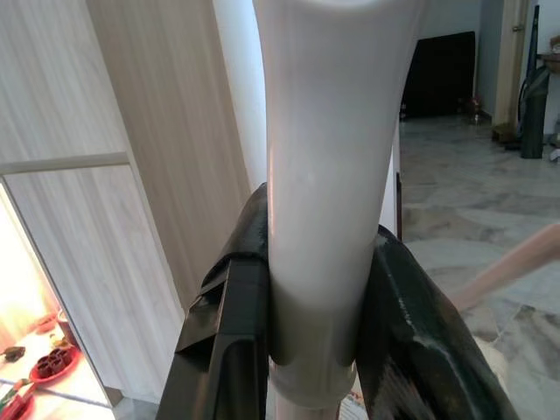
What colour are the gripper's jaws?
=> The gripper's jaws are black.
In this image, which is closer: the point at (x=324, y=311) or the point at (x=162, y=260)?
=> the point at (x=324, y=311)
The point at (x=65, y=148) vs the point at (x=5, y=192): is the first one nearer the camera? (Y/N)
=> Y
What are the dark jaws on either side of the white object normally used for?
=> Gripping and holding objects
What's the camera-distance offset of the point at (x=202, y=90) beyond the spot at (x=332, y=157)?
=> around 32.5 in
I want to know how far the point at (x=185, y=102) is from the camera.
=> around 32.2 in
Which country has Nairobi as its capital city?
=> Kenya
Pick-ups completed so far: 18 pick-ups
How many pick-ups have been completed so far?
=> 18 pick-ups
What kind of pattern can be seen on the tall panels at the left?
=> The panels have a pale wood-grain pattern.
